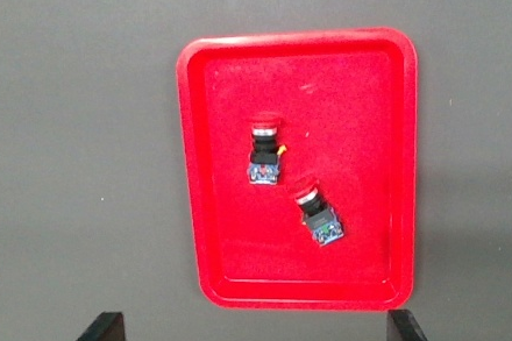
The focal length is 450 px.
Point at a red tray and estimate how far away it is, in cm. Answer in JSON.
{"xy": [341, 89], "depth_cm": 52.0}
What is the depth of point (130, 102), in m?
0.556
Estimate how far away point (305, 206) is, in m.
0.530
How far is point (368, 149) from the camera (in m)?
0.533
